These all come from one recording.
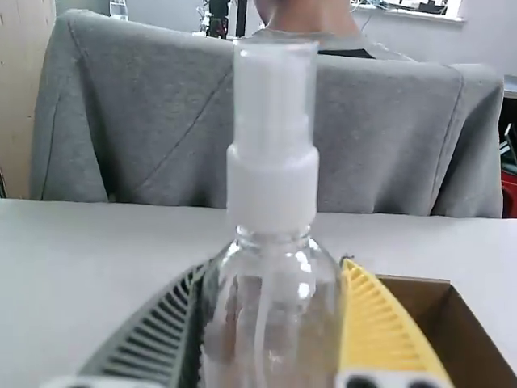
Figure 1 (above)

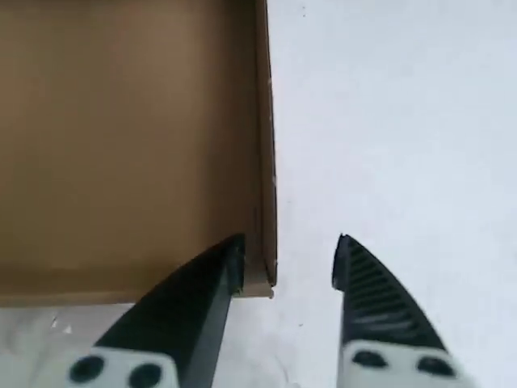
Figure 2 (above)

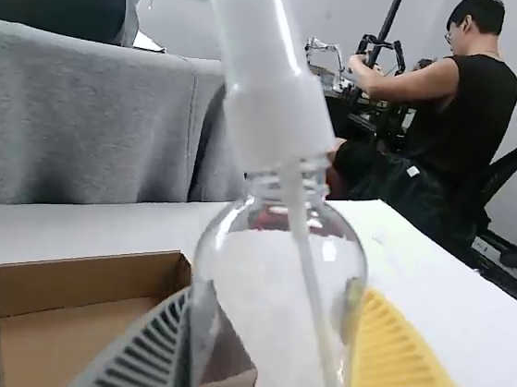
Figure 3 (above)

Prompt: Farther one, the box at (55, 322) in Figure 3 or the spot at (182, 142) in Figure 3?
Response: the spot at (182, 142) in Figure 3

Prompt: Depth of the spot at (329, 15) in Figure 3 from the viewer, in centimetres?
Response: 259.3 centimeters

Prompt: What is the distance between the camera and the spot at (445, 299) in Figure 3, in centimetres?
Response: 57.2 centimeters

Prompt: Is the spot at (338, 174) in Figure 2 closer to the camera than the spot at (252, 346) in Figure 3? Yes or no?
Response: no

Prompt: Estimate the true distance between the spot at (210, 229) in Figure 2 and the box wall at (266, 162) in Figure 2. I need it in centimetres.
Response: 4.5 centimeters

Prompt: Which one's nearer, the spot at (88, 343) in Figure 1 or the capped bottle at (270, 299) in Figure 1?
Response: the capped bottle at (270, 299) in Figure 1

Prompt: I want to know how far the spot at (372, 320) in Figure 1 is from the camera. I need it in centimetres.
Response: 9.4 centimeters

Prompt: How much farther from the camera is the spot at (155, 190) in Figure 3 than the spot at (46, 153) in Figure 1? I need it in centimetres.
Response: 20.6 centimeters

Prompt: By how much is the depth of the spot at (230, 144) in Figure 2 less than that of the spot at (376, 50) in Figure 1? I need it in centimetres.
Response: 24.7 centimeters

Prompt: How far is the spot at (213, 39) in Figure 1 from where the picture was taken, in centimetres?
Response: 33.3 centimeters

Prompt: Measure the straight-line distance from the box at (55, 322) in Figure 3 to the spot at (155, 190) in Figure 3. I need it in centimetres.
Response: 26.0 centimeters

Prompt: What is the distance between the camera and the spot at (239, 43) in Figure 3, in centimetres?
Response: 8.9 centimeters

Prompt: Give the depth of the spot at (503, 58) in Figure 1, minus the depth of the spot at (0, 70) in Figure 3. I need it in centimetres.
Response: 139.0 centimeters

